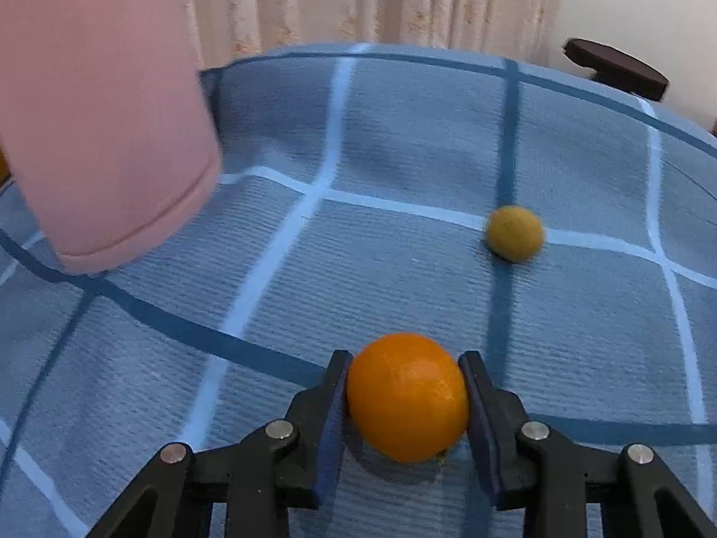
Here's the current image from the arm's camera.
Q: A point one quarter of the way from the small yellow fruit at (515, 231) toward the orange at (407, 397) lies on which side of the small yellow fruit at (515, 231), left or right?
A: left
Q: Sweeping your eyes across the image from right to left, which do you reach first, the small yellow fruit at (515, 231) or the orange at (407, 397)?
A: the small yellow fruit
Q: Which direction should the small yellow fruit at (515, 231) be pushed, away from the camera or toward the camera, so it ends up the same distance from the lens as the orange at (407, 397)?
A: toward the camera
